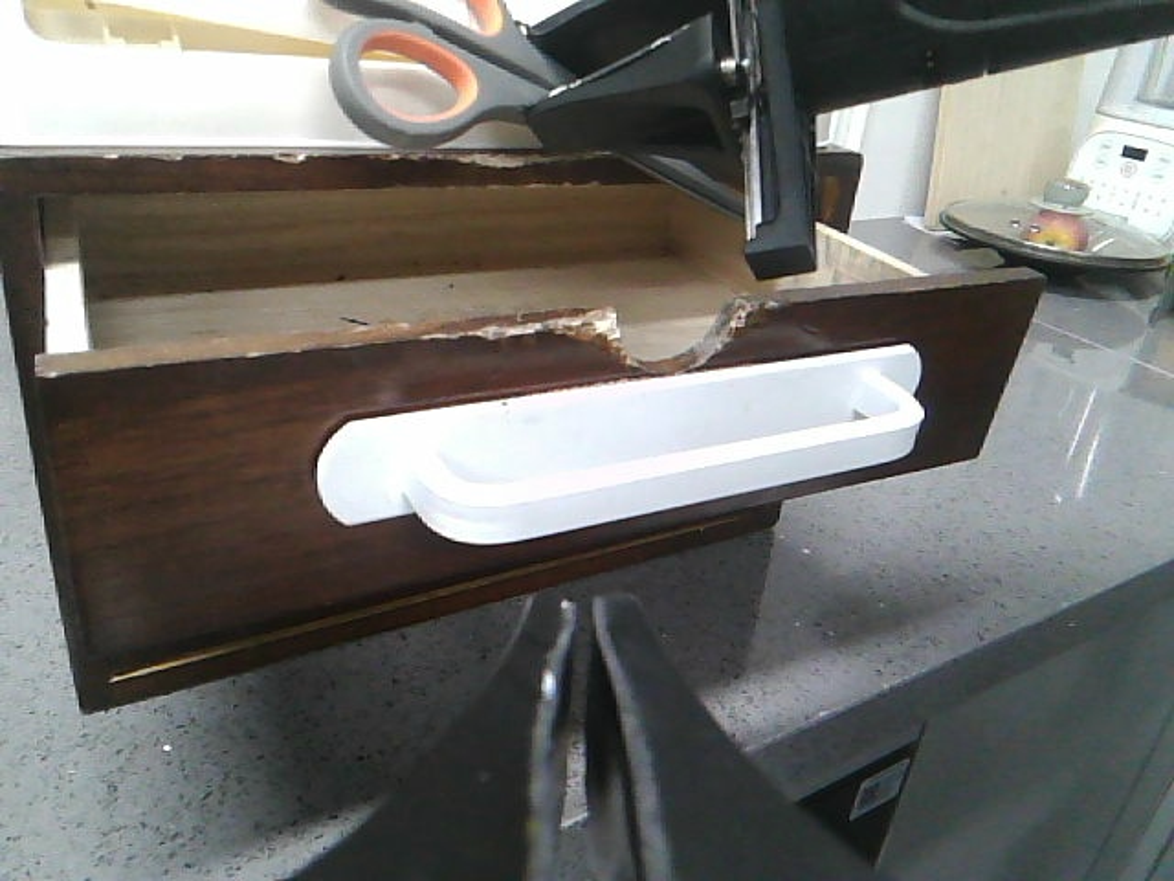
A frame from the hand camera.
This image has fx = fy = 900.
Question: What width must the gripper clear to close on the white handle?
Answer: Approximately 3.7 centimetres.

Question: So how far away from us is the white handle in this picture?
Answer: I'd say 25.6 centimetres.

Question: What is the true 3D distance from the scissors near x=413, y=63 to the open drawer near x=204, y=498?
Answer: Approximately 15.8 centimetres.

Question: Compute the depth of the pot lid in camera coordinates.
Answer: About 112.1 centimetres.

